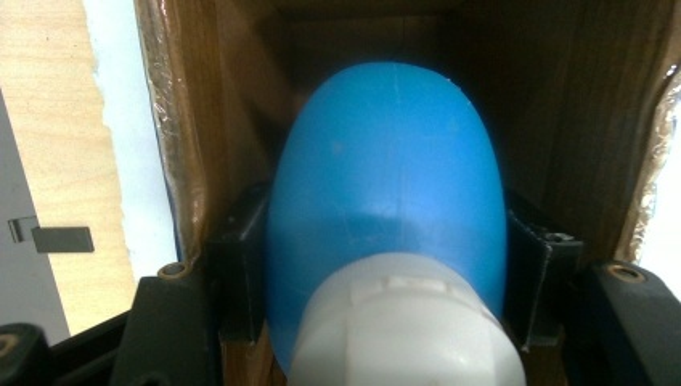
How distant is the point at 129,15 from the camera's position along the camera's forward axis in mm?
218

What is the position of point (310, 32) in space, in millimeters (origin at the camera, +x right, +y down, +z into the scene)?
(-19, -98, 214)

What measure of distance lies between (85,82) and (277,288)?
24.3 cm

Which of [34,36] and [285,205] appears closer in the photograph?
[285,205]

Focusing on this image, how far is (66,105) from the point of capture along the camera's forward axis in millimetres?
241

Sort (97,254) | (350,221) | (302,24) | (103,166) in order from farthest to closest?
(97,254)
(103,166)
(302,24)
(350,221)

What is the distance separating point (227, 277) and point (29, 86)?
268 mm

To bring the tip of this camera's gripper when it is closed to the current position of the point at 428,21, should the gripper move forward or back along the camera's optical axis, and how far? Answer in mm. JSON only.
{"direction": "forward", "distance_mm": 98}

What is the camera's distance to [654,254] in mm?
246

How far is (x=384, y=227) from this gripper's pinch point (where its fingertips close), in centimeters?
4.3

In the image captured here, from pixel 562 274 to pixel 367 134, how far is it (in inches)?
2.01

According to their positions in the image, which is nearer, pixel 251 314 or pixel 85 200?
pixel 251 314

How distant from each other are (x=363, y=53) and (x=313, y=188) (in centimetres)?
16.6

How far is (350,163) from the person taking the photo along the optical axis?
0.074 m

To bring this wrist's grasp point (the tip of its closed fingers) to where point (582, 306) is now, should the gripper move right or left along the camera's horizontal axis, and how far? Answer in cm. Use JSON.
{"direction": "right", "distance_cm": 3.9}

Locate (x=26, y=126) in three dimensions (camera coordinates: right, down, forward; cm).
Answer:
(-22.4, -4.8, 24.7)

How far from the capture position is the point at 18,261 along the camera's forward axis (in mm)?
293

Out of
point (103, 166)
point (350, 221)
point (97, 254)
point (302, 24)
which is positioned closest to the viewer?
point (350, 221)

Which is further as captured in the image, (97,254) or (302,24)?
(97,254)

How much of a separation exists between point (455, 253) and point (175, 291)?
2.19 inches

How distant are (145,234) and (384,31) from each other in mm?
217

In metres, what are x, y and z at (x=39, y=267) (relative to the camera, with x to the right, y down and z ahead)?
(-0.258, 0.064, 0.296)

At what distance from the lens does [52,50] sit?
23.1 centimetres

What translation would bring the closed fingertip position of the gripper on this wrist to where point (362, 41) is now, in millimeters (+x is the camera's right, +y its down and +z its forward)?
(3, -101, 101)

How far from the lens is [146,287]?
0.064m

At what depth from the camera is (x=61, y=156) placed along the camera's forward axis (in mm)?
252

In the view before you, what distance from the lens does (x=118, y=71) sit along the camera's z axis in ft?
0.742
